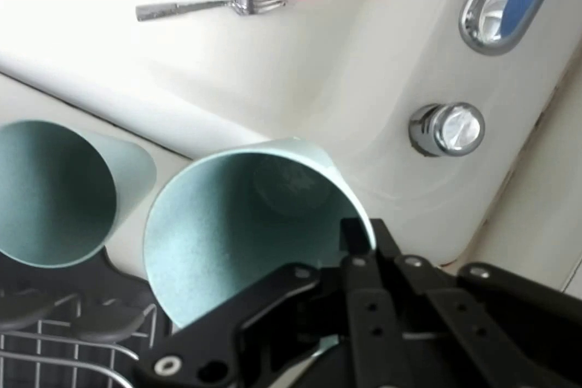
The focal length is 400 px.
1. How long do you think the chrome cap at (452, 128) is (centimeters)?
around 6.3 centimeters
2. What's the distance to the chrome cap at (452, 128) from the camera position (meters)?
around 0.298 meters
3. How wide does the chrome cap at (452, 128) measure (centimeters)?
around 3.9 centimeters
